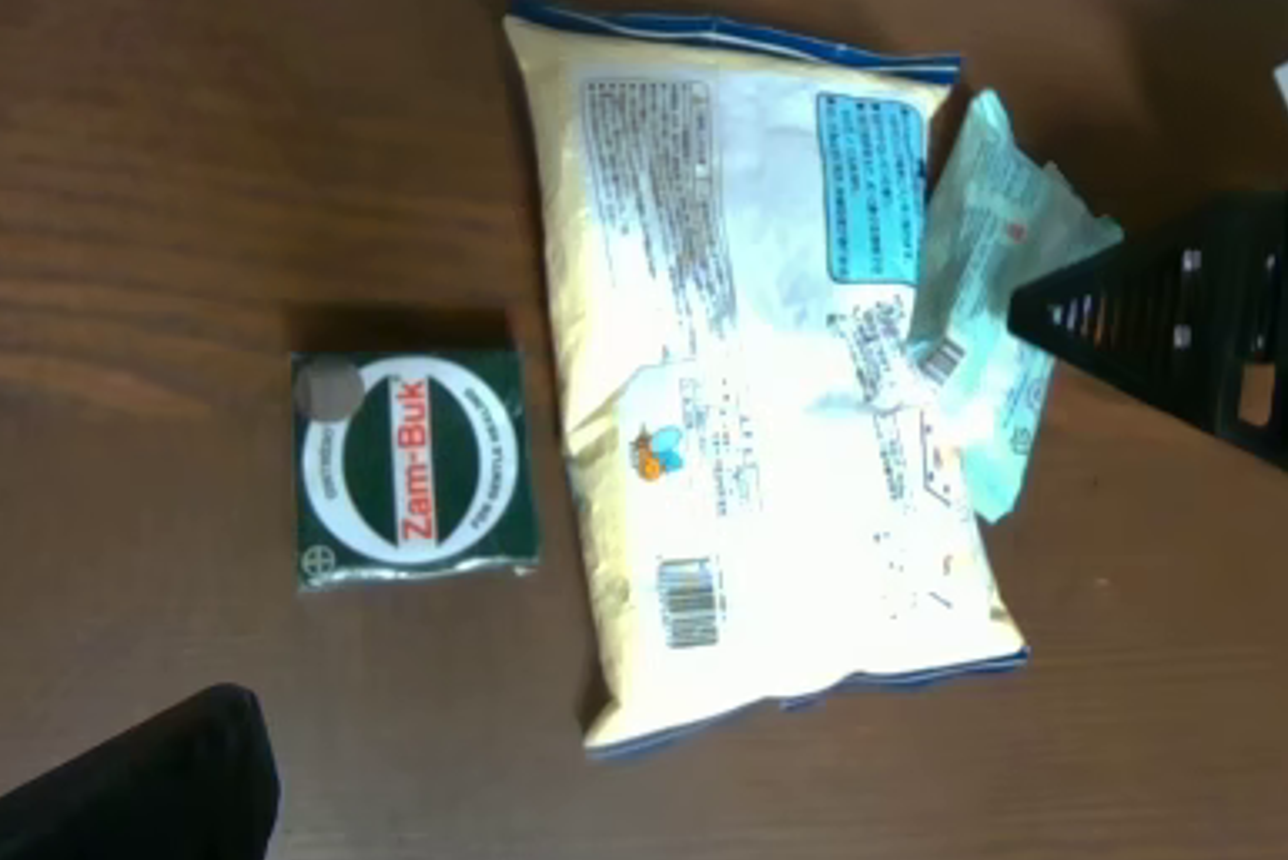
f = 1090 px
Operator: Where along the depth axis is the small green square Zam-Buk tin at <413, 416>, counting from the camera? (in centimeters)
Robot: approximately 29.4 cm
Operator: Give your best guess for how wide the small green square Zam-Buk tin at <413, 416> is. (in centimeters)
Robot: approximately 5.8 cm
